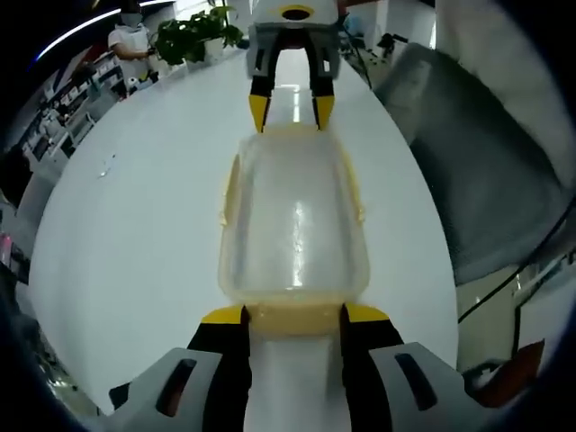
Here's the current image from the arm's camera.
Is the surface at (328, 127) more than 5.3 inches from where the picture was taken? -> yes
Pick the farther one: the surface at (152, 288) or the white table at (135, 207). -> white table at (135, 207)
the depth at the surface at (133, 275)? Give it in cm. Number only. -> 15.8
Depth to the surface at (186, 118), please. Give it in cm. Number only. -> 30.6
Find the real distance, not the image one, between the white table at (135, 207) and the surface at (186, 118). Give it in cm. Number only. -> 21.1
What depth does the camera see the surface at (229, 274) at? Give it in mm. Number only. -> 165
